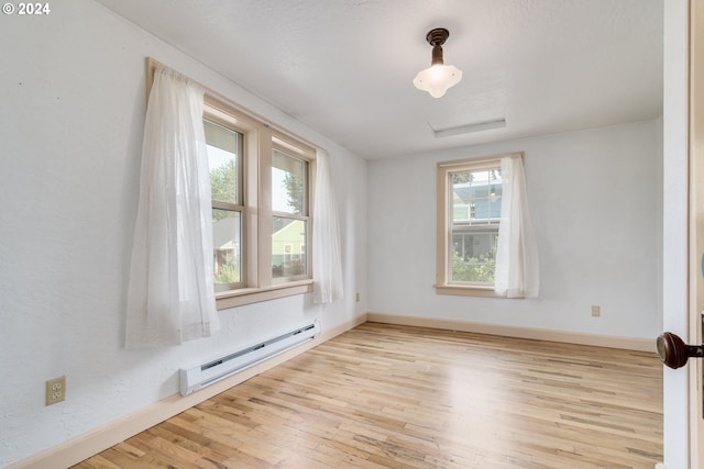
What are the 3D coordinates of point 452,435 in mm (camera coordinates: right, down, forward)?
(561, 1121, 1698)

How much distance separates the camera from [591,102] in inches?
109

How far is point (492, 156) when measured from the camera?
12.2ft

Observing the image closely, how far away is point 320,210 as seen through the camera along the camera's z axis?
333 cm

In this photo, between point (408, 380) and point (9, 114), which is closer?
point (9, 114)

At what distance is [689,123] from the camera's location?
2.18 ft

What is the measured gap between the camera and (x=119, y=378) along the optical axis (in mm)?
1690

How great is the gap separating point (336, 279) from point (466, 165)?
222cm

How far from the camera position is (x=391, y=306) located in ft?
14.2

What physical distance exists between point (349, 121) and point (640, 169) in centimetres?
305

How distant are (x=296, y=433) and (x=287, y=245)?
1825mm

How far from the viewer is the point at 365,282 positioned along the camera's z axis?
4465 millimetres

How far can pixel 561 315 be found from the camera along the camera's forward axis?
3410mm

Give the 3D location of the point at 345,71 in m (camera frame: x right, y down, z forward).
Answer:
(-0.05, -1.22, 2.28)

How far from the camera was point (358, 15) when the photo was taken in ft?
5.65

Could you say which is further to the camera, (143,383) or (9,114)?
(143,383)

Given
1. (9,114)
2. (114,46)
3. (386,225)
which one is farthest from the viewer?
(386,225)

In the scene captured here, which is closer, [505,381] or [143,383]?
[143,383]

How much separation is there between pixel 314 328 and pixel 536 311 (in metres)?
2.54

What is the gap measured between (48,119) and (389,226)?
3.57 m

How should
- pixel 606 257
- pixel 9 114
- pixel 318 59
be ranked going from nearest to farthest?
pixel 9 114, pixel 318 59, pixel 606 257

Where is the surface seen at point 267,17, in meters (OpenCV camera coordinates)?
(-0.48, -1.24, 1.74)

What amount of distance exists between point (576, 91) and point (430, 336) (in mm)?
2819
